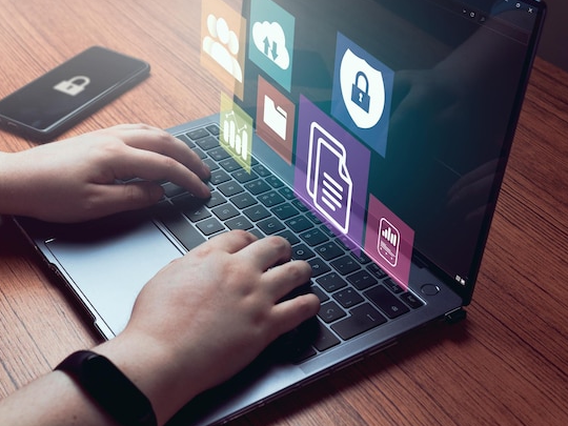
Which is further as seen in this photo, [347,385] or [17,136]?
[17,136]

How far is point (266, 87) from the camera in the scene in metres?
0.85

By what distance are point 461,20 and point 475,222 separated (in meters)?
0.17

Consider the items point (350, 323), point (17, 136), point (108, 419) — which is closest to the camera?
point (108, 419)

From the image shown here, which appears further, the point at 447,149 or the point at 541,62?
the point at 541,62

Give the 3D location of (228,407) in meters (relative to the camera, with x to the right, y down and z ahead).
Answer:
(-0.04, 0.15, 0.57)

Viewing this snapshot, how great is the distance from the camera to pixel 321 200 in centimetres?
79

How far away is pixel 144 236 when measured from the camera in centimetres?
74

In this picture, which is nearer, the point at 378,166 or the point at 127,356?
the point at 127,356

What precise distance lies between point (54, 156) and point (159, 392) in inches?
12.7

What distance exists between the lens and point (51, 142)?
88 cm

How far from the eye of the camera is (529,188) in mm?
843

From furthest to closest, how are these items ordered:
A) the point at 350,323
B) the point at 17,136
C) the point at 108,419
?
the point at 17,136 → the point at 350,323 → the point at 108,419

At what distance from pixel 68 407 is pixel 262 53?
47cm

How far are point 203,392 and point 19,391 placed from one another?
0.14 m

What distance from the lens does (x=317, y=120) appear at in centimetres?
78

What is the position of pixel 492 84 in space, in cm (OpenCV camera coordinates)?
(16, -10, 57)

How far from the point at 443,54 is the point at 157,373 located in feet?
1.14

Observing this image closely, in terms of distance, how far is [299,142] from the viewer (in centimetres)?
82

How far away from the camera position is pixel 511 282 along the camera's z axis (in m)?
0.72

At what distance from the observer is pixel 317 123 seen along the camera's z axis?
779mm

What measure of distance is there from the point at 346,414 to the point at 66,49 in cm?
71

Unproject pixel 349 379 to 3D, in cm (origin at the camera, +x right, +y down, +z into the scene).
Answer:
(6, 14, 62)
